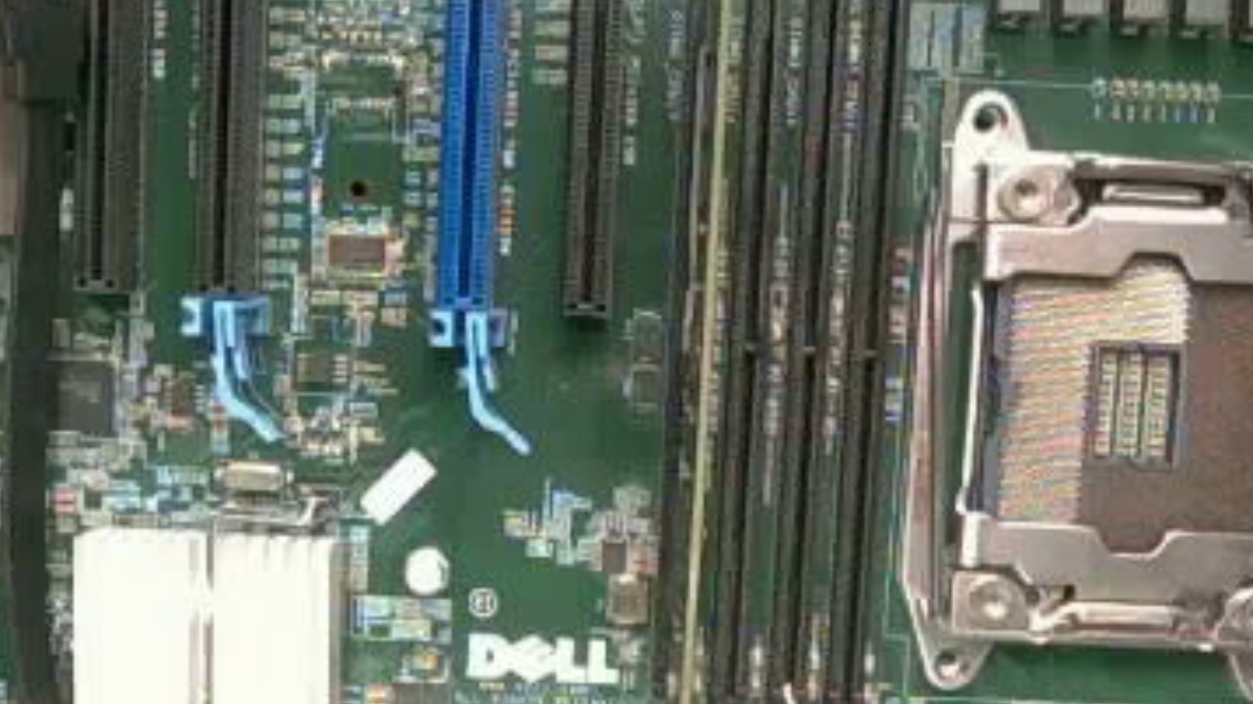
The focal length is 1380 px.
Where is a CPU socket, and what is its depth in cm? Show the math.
Pixel: (1132, 383)
Edges: (1114, 646), (1145, 164)
Size in the image = √((1145 − 1114)² + (646 − 164)²) = 483 px
True size ≈ 8.4 cm
Depth = focal length × true size / size in the image = 1380 × 8.4 / 483 = 24.0 cm
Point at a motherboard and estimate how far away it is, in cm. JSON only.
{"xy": [733, 281], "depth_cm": 23.7}
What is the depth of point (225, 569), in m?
0.239
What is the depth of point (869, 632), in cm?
24.2
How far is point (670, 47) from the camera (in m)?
0.235
